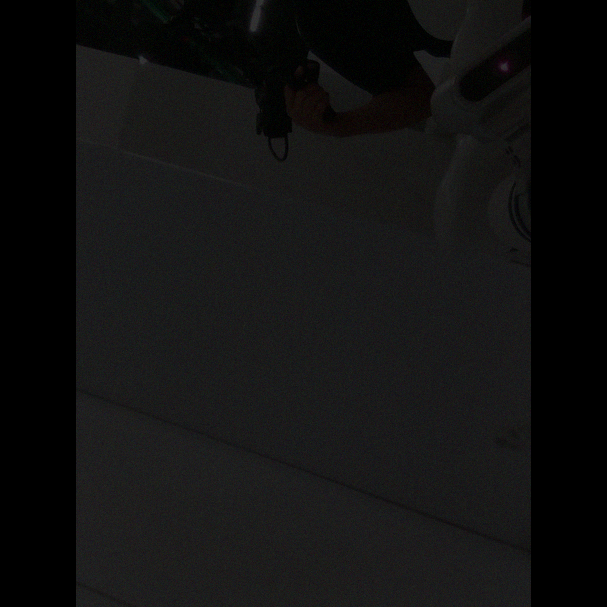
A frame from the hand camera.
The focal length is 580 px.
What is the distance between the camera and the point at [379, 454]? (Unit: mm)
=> 794
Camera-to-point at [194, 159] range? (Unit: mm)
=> 1745
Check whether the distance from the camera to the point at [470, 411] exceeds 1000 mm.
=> No.
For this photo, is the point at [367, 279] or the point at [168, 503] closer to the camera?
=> point at [168, 503]
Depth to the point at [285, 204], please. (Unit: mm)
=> 773
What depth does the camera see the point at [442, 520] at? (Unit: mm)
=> 794
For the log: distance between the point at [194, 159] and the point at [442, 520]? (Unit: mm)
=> 1313
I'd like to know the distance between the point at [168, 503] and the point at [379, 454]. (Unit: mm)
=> 290
